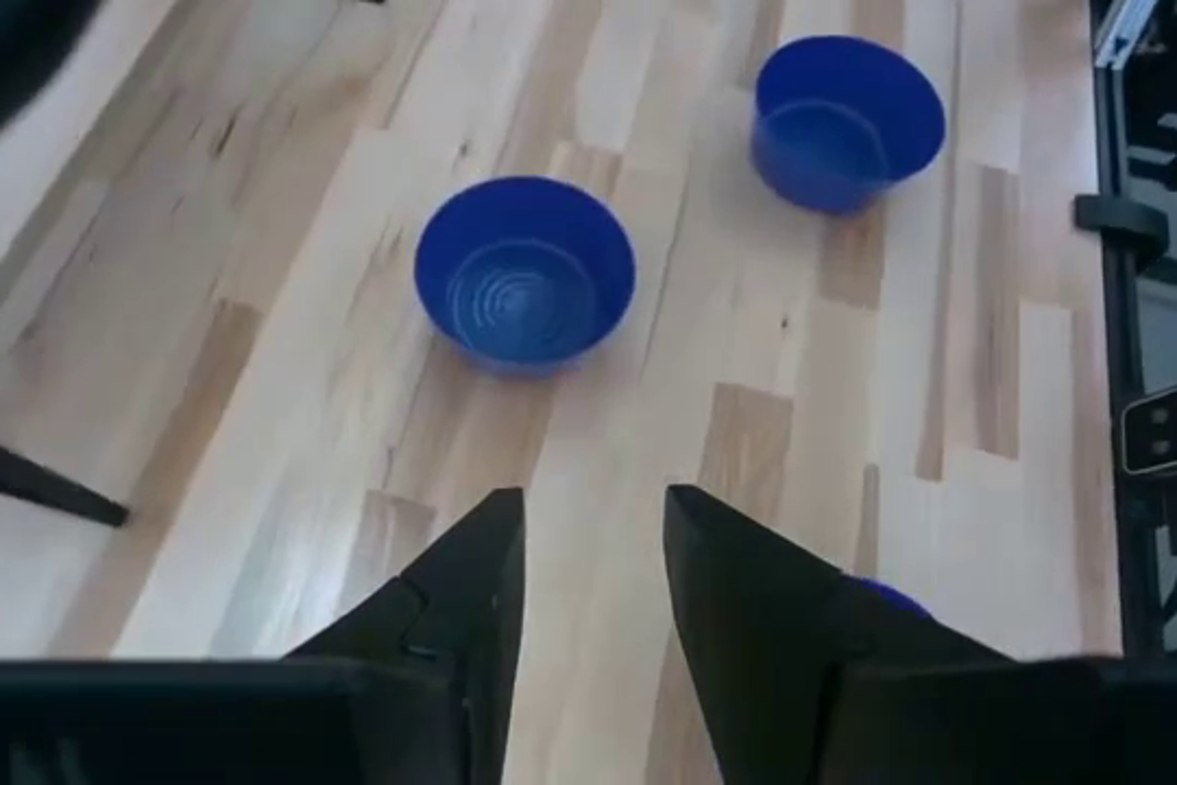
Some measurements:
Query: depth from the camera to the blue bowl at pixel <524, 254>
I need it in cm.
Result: 44.4 centimetres
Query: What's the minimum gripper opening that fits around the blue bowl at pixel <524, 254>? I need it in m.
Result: 0.118 metres
